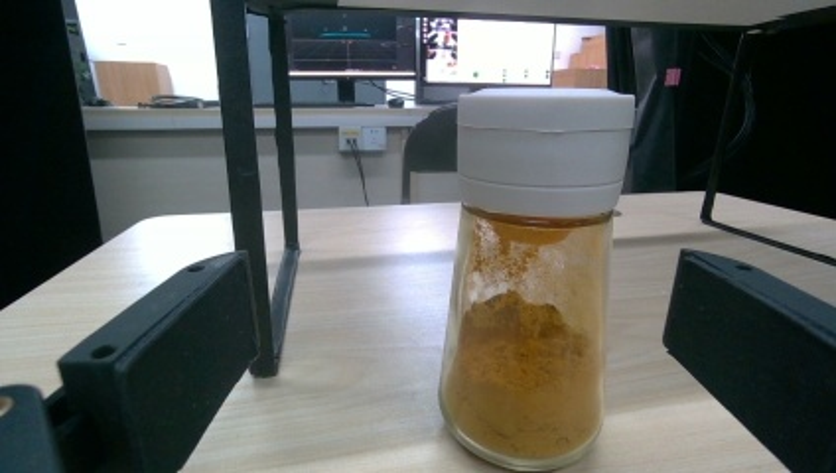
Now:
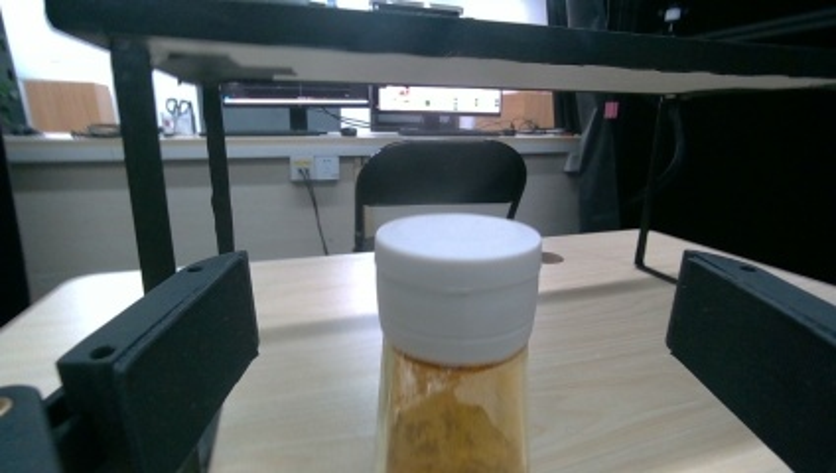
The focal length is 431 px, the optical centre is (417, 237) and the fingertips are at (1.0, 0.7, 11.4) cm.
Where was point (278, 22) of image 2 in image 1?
out of view
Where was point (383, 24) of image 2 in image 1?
out of view
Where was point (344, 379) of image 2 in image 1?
[401, 301]
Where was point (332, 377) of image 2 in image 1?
[390, 299]
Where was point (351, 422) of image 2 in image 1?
[411, 335]
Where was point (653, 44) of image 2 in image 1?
out of view
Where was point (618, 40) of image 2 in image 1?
out of view
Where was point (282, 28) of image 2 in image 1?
out of view
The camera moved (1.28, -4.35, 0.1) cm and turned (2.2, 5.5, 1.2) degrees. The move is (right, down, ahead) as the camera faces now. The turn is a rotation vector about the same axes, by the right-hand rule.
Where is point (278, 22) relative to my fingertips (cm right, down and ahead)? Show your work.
In image 1: out of view, so can't triangulate
Depth ≈ 18.7 cm
Right of the camera = (x − centre x) × depth / focal length = (278 − 417) × 18.7 / 431 = -6.0 cm
Down from the camera = (y − centre y) × depth / focal length = (22 − 237) × 18.7 / 431 = -9.3 cm
From the fingertips = (right, down, depth) − fingertips = (-6.0, -9.3, 18.7) − (1.0, 0.7, 11.4) = (-7.0, -10.0, 7.3) cm
Would closing now pinch that exact spot? no
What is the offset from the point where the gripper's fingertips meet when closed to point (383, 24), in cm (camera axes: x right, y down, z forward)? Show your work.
In image 1: out of view, so can't triangulate
Depth ≈ 19.6 cm
Right of the camera = (x − centre x) × depth / focal length = (383 − 417) × 19.6 / 431 = -1.5 cm
Down from the camera = (y − centre y) × depth / focal length = (24 − 237) × 19.6 / 431 = -9.7 cm
From the fingertips = (right, down, depth) − fingertips = (-1.5, -9.7, 19.6) − (1.0, 0.7, 11.4) = (-2.5, -10.4, 8.2) cm
Would closing now pinch that exact spot? no
